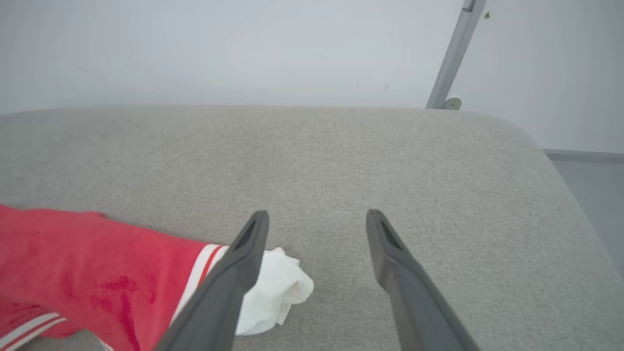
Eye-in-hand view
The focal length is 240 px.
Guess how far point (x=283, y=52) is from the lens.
Point (x=283, y=52) appears at a camera distance of 504 millimetres.
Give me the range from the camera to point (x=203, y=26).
The z-distance from the camera to point (x=203, y=26) is 465 millimetres.
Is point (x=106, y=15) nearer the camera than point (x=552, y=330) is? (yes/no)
no
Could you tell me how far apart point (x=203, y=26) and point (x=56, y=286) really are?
As the crow flies, point (x=203, y=26) to point (x=56, y=286) is 469 millimetres.
